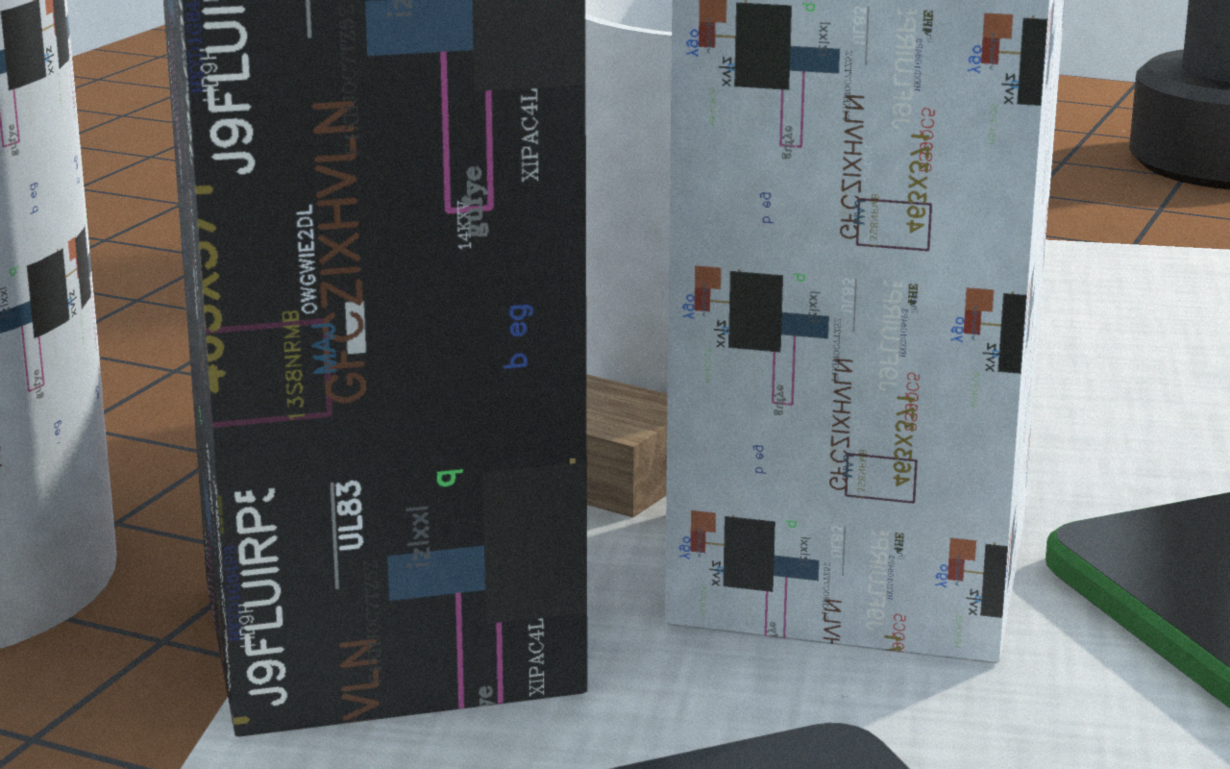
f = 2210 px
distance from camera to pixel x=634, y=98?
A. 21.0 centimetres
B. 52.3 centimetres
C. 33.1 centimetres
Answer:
B
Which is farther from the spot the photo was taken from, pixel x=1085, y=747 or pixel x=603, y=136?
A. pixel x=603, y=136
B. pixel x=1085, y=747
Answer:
A
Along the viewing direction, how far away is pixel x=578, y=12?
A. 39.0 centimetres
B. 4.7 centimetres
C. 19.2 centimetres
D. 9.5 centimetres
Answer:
A
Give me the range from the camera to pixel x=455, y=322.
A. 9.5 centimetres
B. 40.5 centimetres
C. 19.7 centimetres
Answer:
B
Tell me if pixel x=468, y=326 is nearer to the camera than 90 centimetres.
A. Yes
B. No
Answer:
A
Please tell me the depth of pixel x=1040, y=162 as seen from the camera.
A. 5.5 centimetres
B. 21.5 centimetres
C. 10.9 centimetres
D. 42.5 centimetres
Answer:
D
